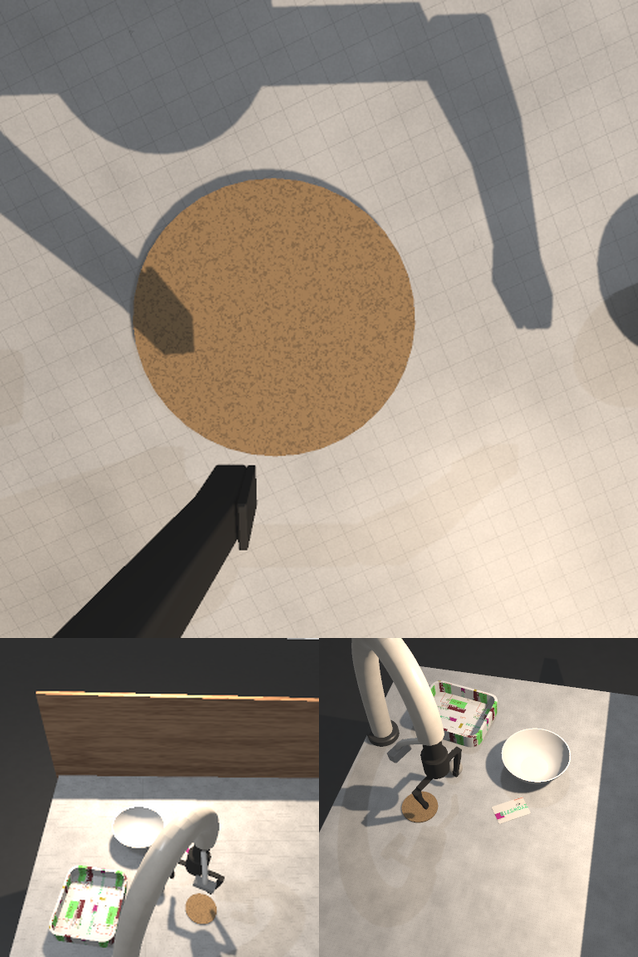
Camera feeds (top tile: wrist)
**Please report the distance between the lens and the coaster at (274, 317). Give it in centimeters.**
About 17.7 centimeters.

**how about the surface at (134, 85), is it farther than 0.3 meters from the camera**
No.

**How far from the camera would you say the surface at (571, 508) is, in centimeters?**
About 19.6 centimeters.

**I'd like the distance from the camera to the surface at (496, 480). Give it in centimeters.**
About 19.4 centimeters.

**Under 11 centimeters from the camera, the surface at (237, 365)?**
No.

